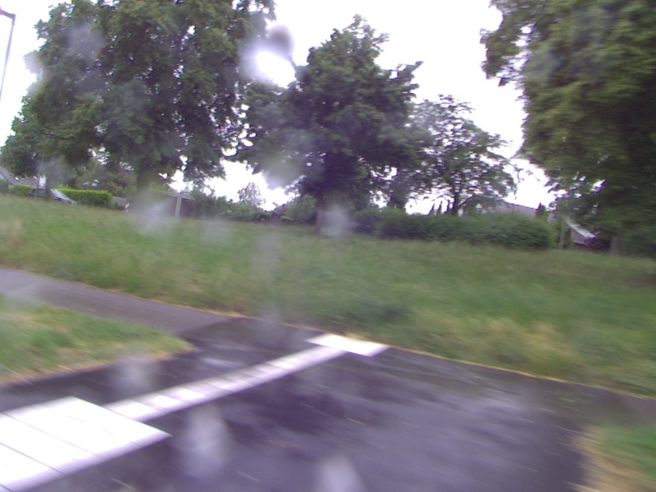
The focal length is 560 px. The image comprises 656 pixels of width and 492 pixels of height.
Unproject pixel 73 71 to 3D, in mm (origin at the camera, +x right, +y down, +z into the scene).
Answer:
(-11077, -7276, 23415)

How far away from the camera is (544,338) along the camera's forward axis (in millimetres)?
8105

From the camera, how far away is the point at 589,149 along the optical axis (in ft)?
40.8

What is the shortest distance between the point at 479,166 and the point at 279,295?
17216 millimetres

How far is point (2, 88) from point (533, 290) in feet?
38.0

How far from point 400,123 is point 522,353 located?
609 inches

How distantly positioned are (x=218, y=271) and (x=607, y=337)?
6.42 meters

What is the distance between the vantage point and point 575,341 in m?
8.24

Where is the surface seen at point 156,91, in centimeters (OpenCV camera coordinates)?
(-808, -702, 2567)

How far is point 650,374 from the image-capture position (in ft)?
24.5

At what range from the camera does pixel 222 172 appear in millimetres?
28093

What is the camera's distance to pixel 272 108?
19.0 metres

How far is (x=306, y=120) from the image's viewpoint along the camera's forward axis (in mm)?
20411

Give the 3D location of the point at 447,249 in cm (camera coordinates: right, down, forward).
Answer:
(360, 9, 1743)

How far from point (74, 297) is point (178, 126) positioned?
733 inches

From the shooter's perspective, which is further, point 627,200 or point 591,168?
point 627,200

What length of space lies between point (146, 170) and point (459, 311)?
19260 millimetres

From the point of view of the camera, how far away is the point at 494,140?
25.0 m

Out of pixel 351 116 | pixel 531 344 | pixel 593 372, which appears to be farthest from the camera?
pixel 351 116

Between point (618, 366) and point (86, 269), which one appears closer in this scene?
point (618, 366)

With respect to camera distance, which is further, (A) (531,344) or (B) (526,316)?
(B) (526,316)

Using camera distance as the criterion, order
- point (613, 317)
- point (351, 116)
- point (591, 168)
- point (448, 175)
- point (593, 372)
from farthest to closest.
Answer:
point (448, 175) > point (351, 116) > point (591, 168) > point (613, 317) > point (593, 372)

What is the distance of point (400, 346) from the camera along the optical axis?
8.12 m
